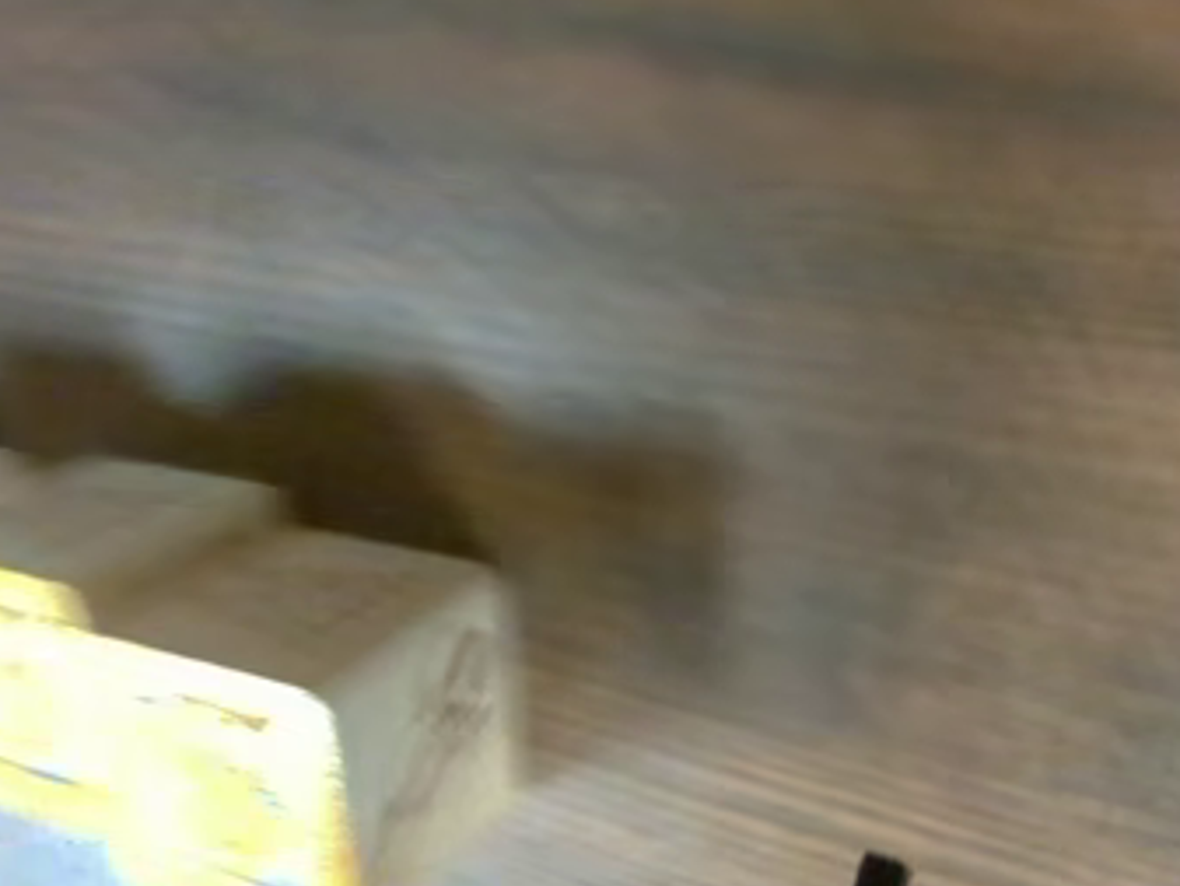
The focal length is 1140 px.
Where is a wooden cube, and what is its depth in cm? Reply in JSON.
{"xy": [316, 761], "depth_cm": 10.0}
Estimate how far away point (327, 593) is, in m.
0.114
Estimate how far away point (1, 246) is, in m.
0.137
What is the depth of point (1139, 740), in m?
0.097
